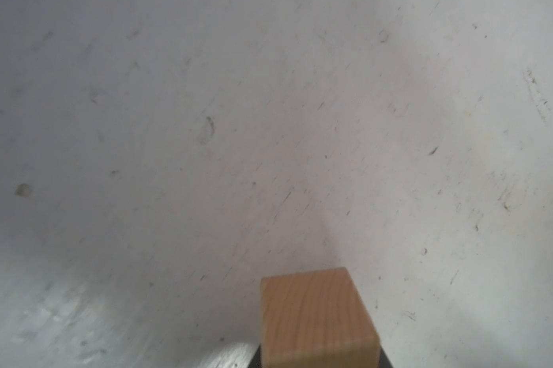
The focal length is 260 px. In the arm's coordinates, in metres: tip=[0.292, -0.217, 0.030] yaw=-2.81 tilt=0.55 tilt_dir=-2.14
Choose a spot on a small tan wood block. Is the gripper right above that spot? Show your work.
Small tan wood block: at (296, 344)
Going straight down, the gripper lands at: (310, 358)
Error right in the image ≈ -0.013 m
Error up in the image ≈ 0.020 m
Image right, in the arm's axes = (cos(yaw), sin(yaw)) = (cos(-2.81), sin(-2.81)) = (-0.946, -0.326)
Image up, in the arm's axes = (-sin(yaw), cos(yaw)) = (0.326, -0.946)
Move = error right * image right + error up * image up = -0.013 * (-0.946, -0.326) + 0.020 * (0.326, -0.946) = (0.019, -0.015) m
New position = tip + move = (0.292, -0.217) + (0.019, -0.015) = (0.311, -0.232) m
Length of the move = sqrt(0.019^2 + (-0.015)^2) = 0.024 m
Lined up (within 0.02 m)? 0.024 >= 0.02, so no
